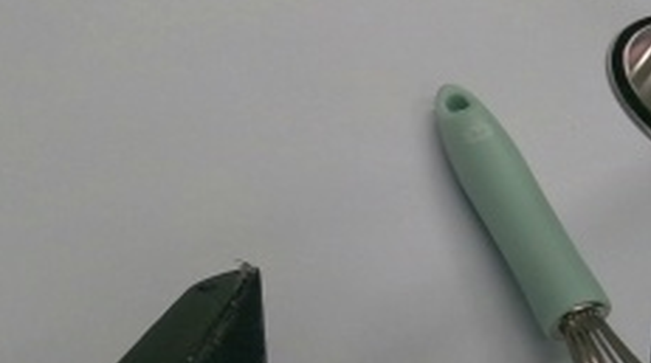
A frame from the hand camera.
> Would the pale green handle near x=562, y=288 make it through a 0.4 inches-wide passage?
No.
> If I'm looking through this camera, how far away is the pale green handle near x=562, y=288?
7.4 inches.
